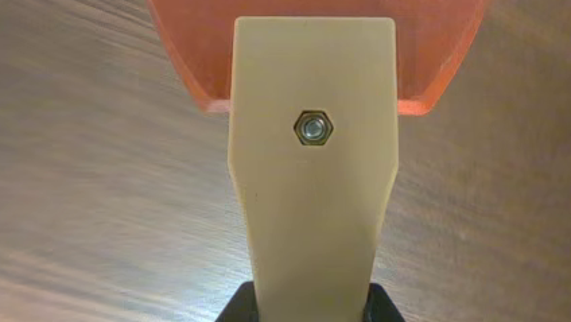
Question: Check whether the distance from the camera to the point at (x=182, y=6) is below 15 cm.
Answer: Yes

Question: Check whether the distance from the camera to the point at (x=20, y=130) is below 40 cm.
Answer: Yes

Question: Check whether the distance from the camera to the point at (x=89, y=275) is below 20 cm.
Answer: No

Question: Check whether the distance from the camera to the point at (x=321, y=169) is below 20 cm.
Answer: Yes

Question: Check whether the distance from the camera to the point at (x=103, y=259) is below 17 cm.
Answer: No

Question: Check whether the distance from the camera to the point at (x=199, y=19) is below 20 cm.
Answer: Yes

